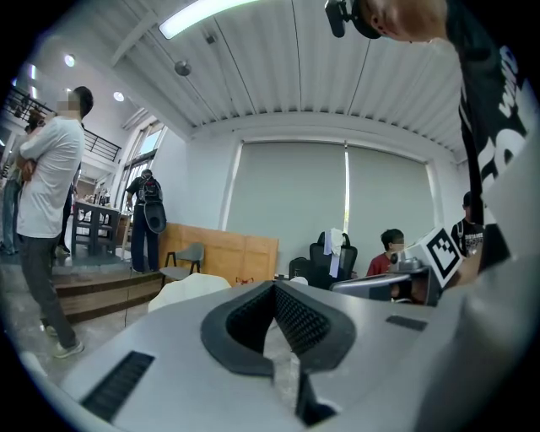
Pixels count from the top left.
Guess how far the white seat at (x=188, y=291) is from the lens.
0.95m
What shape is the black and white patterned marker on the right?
It is a square, turned so that it looks like a diamond.
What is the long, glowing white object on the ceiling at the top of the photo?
It is a ceiling light.
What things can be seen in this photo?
People, chairs, window blinds, ceiling lights, a wooden panel, a step, a backpack, a patterned marker and gripper jaws.
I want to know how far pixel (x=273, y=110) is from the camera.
1.60m
